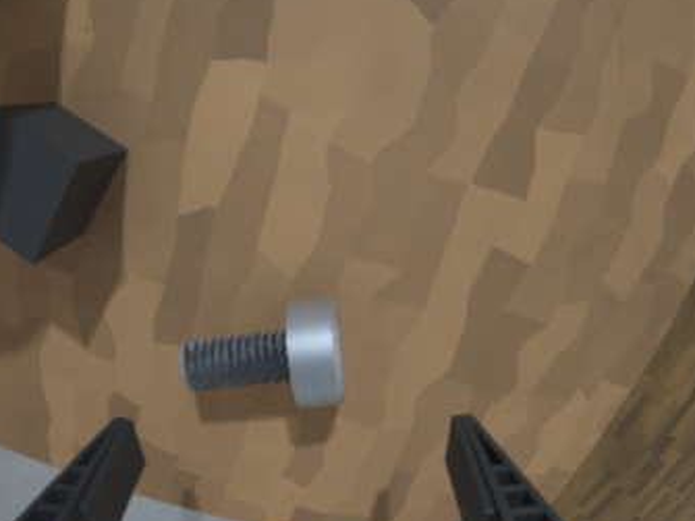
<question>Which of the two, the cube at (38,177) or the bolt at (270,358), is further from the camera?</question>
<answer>the bolt</answer>
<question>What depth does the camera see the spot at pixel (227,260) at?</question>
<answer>around 13.5 centimetres</answer>
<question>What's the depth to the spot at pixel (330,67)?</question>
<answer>around 12.0 centimetres</answer>
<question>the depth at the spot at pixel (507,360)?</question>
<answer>around 15.0 centimetres</answer>
